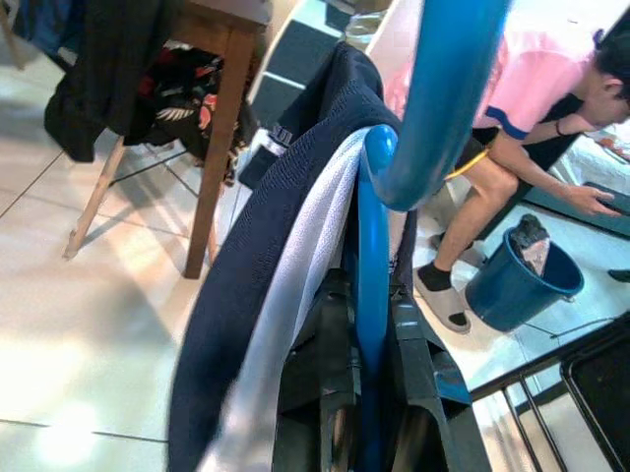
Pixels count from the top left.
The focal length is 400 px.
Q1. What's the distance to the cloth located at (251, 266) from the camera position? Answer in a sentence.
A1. Looking through the camera, the cloth located at (251, 266) is about 116 millimetres away.

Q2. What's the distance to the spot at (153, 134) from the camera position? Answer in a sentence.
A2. Looking through the camera, the spot at (153, 134) is about 756 millimetres away.

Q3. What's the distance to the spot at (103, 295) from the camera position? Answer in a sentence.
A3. Looking through the camera, the spot at (103, 295) is about 893 millimetres away.

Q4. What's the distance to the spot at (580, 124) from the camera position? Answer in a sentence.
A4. Looking through the camera, the spot at (580, 124) is about 1014 millimetres away.

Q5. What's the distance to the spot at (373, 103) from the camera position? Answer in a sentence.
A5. Looking through the camera, the spot at (373, 103) is about 119 millimetres away.

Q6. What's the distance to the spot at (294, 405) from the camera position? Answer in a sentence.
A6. Looking through the camera, the spot at (294, 405) is about 64 millimetres away.

